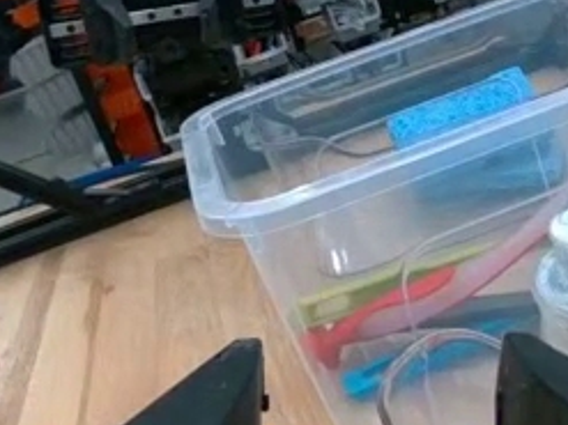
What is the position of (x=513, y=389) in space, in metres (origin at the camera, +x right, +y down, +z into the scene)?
(0.030, 0.023, 0.097)

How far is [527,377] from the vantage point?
9.1 cm

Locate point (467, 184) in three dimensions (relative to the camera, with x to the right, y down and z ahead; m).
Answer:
(0.072, -0.011, 0.288)

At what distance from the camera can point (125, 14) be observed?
55.2cm

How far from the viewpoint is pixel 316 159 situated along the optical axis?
0.462 m

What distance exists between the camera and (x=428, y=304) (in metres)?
0.306

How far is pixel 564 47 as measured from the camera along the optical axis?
459 mm

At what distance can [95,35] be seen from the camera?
1.833ft

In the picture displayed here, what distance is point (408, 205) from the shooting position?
11.35 inches

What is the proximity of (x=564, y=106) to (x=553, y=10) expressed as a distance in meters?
0.202

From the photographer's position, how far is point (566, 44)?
458 millimetres

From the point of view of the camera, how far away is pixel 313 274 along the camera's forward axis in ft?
0.957

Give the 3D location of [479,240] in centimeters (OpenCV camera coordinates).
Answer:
(8.0, 1.1, 30.0)
